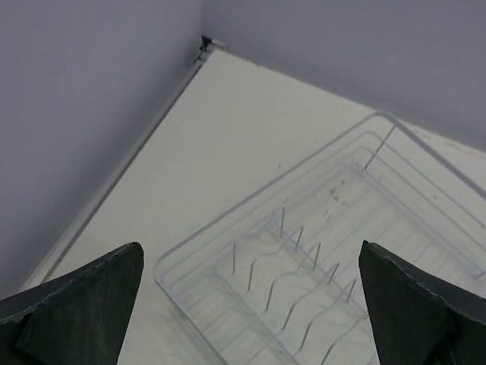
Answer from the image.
Question: In the direction the gripper is pointing, how far off is the rack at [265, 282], in millimetres? Tell me briefly.
Answer: The rack: 167 mm.

Question: I need to line up with the rack. How far sideways, in millimetres? Tell me briefly.
Answer: Should be 6 mm to the right.

